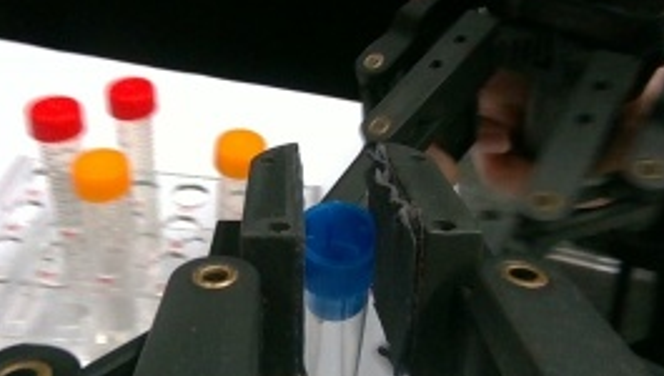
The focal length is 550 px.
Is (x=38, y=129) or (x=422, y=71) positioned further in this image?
(x=38, y=129)

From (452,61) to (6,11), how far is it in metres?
1.336

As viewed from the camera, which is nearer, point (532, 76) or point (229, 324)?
point (229, 324)

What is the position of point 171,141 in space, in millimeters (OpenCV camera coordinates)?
(-124, -36, 409)

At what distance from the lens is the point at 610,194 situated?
0.414 feet

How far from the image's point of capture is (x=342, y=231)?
9.2 cm

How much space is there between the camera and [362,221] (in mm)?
93

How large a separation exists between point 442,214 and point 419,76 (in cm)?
8.7

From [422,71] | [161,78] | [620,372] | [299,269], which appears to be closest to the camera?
[620,372]

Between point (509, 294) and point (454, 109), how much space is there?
0.345 ft

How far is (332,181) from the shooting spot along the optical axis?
1.304 ft

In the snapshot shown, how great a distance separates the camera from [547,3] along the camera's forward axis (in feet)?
0.481

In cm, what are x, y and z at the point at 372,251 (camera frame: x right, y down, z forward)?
(0.6, 1.1, 9.1)

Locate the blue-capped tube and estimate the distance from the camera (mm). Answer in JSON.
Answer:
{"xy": [332, 312], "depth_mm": 95}

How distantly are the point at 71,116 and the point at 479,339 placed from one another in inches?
7.28

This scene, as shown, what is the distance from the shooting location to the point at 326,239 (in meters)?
0.091

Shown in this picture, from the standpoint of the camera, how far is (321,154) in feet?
1.384

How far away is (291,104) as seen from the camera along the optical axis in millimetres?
473
